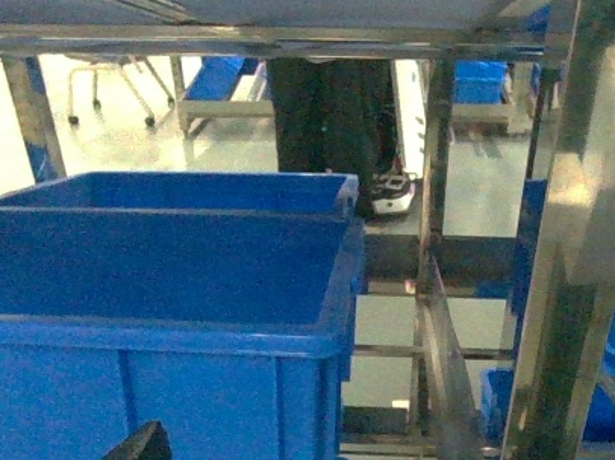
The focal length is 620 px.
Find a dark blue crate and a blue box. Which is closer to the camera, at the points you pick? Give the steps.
Dark blue crate: pixel (106, 191), depth ≈ 101.1 cm
Blue box: pixel (170, 339), depth ≈ 36.6 cm
Compare the depths: 36.6 < 101.1
Closer: blue box
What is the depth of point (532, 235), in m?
0.259
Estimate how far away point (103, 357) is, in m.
0.384
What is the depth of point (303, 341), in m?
0.367
